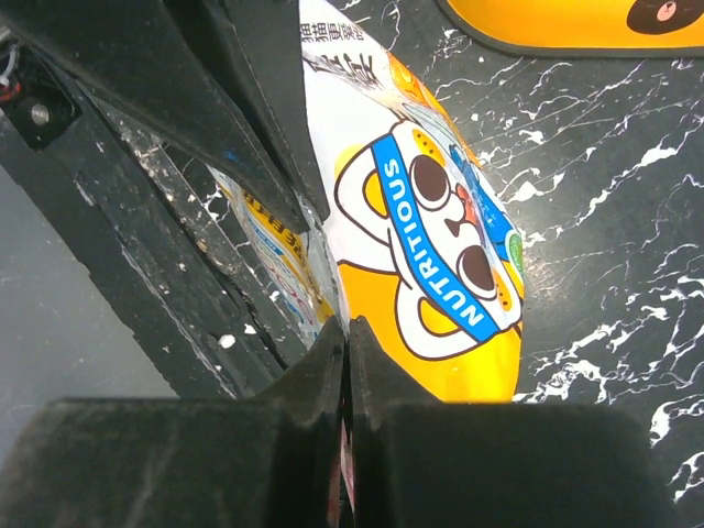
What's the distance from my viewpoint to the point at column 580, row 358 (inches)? approximately 15.5 inches
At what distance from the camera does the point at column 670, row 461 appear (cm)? approximately 39.4 centimeters
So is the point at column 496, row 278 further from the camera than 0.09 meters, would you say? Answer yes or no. yes
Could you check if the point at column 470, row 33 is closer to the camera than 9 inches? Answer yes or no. no
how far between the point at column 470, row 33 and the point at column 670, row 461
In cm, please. approximately 42.8 centimeters
